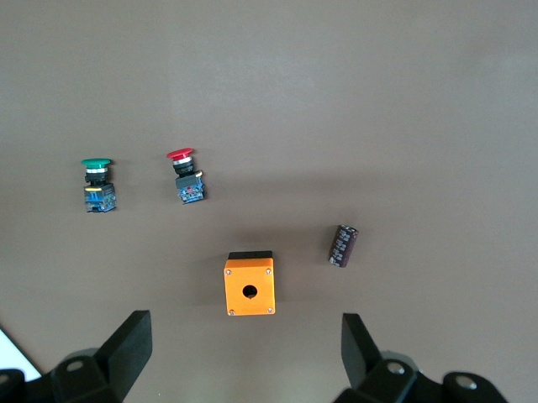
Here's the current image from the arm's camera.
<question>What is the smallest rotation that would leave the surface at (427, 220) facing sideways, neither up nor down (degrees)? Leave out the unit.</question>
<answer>90</answer>
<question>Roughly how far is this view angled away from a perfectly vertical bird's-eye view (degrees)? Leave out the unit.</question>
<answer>14</answer>
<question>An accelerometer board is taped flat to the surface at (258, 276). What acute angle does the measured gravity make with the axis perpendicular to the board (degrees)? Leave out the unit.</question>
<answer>6</answer>
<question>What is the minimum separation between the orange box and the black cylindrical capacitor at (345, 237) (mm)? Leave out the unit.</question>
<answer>90</answer>
